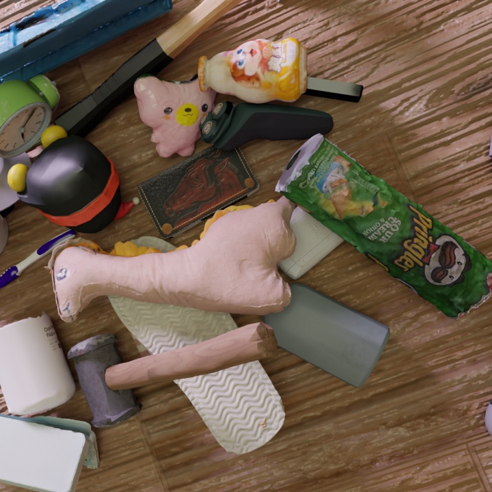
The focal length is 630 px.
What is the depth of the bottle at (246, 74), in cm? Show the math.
Edge pixels: (198, 73), (307, 68)
True span ≈ 11.1 cm
Span in pixels = √((307 − 198)² + (73 − 68)²) = 109 px
Depth = focal length × true span / span in pixels = 630 × 11.1 / 109 = 64.2 cm
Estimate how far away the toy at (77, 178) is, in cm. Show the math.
Edge pixels: (45, 146), (98, 231)
True span ≈ 11.1 cm
Span in pixels = √((98 − 45)² + (231 − 146)²) = 100 px
Depth = focal length × true span / span in pixels = 630 × 11.1 / 100 = 69.9 cm
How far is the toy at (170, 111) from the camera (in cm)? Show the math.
Edge pixels: (134, 94), (216, 94)
True span ≈ 9.0 cm
Span in pixels = 216 − 134 = 82 px
Depth = focal length × true span / span in pixels = 630 × 9.0 / 82 = 69.1 cm
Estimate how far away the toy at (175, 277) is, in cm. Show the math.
Edge pixels: (55, 302), (294, 248)
True span ≈ 26.0 cm
Span in pixels = √((294 − 55)² + (302 − 248)²) = 245 px
Depth = focal length × true span / span in pixels = 630 × 26.0 / 245 = 66.9 cm
